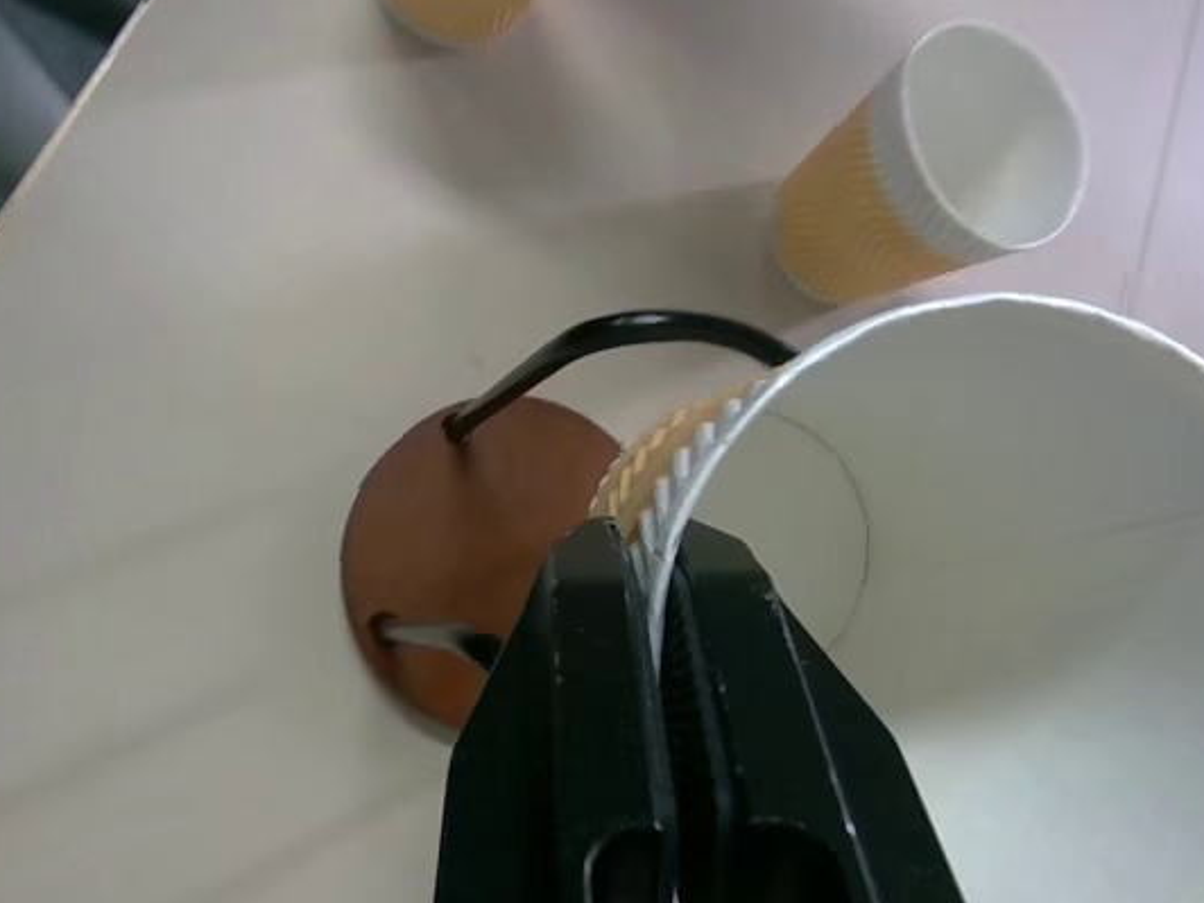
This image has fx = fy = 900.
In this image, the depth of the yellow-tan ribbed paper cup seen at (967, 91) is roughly 29 centimeters.
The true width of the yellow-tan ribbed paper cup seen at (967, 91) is 7 centimeters.
